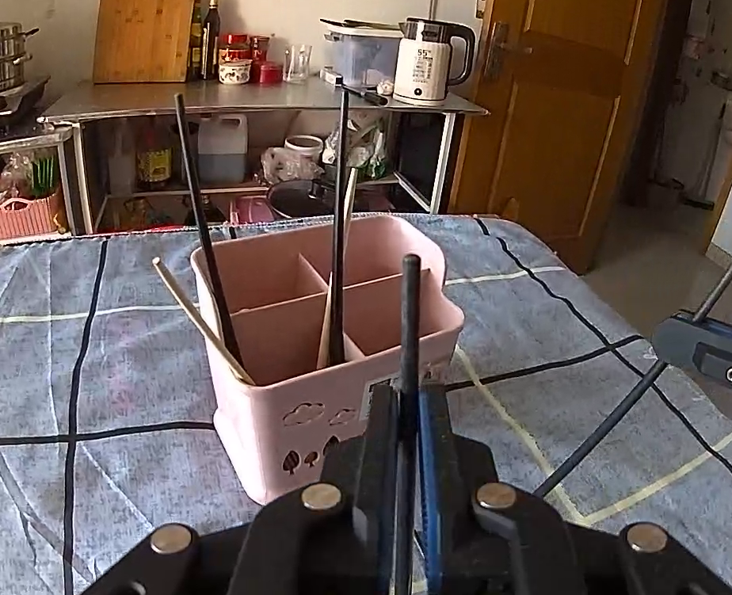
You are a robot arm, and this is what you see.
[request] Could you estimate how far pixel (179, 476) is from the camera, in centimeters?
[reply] About 29.3 cm.
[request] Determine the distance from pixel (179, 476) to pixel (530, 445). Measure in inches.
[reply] About 9.8 in.
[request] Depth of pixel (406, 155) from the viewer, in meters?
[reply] About 1.618 m.
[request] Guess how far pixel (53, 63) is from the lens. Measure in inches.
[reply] About 45.9 in.
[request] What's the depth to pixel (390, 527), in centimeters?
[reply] About 7.9 cm.
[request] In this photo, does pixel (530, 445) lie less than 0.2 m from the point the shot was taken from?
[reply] No.
